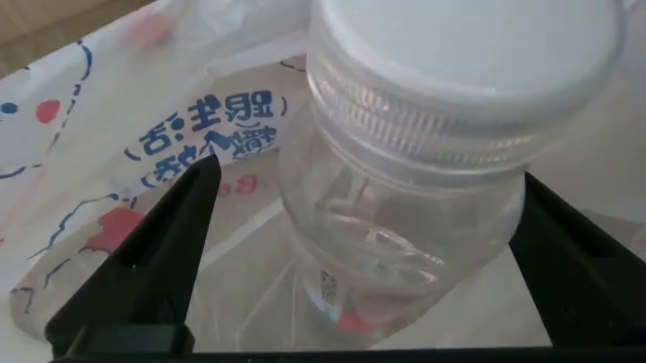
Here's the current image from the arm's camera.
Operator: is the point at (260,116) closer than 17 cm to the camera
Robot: No.
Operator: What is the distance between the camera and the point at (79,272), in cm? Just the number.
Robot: 18.7
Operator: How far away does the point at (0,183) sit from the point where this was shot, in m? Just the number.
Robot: 0.161
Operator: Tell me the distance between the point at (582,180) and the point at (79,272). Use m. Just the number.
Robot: 0.339
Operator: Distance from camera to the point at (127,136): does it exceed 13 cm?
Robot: Yes.
